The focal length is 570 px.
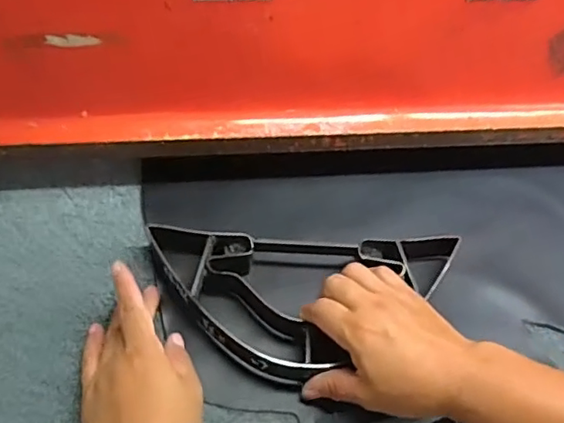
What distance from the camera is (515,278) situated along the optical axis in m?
0.52

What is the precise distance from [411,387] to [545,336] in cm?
18.3

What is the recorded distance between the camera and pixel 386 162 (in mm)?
702

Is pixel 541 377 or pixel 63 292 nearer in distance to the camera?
pixel 541 377

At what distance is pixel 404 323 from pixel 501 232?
193 millimetres

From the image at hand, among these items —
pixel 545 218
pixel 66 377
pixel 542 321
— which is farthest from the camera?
pixel 545 218

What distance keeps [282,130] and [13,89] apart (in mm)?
228

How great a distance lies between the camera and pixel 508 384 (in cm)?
35.6

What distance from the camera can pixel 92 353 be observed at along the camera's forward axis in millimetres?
439

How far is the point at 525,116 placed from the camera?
54.8cm

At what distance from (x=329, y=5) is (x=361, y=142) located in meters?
0.14

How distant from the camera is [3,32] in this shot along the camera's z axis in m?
0.43

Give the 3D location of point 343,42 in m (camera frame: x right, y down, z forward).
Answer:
(0.050, -0.138, 0.465)

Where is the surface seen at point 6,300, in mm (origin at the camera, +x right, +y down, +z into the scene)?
(-231, 75, 477)

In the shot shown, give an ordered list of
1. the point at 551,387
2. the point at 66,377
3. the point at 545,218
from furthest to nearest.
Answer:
the point at 545,218
the point at 66,377
the point at 551,387

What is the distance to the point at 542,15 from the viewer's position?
0.47 metres

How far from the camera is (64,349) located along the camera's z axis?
455 millimetres

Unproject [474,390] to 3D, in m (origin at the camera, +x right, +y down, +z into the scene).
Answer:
(0.122, 0.114, 0.363)

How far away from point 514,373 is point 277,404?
17.8 centimetres

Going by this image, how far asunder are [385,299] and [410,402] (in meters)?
0.07

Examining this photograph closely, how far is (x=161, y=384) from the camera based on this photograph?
0.39 meters

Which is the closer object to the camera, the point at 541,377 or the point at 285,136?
the point at 541,377
